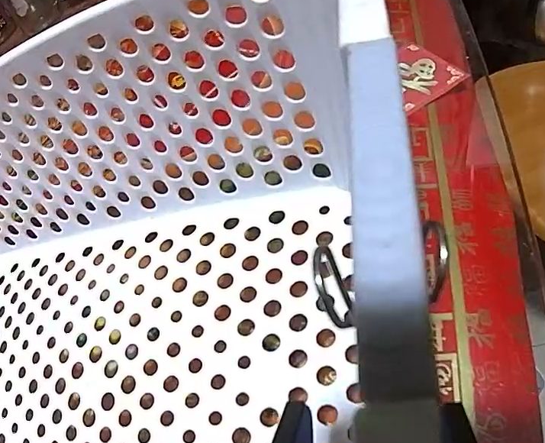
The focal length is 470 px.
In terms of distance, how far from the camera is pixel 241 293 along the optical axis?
207mm

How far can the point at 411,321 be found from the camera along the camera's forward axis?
0.062 m

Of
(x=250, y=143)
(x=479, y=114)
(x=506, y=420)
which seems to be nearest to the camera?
(x=506, y=420)

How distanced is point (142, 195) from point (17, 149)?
0.073 metres

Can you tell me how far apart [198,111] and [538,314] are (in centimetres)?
16.8

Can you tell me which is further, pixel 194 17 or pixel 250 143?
pixel 250 143

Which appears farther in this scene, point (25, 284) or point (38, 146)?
point (25, 284)

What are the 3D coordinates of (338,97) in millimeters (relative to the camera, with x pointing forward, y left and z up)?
(174, -23, 48)

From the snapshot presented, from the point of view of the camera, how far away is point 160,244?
235mm

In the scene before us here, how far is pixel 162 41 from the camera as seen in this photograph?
0.167 meters

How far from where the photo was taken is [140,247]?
23.8cm

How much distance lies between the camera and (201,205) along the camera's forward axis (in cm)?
23.7

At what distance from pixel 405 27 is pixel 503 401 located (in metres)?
0.255

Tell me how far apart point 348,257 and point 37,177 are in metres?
0.171

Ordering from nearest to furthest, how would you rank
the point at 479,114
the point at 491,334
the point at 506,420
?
the point at 506,420, the point at 491,334, the point at 479,114

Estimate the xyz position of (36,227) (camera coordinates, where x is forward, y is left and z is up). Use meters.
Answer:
(0.263, 0.146, 0.001)

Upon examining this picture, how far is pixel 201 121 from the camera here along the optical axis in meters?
0.198

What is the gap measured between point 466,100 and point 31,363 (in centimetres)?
28.3

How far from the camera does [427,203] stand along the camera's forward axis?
217mm

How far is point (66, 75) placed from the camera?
181 mm

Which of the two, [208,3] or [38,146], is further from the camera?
[38,146]

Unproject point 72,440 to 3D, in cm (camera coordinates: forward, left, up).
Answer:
(19.5, 10.1, -9.8)

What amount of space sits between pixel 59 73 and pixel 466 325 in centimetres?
20.3
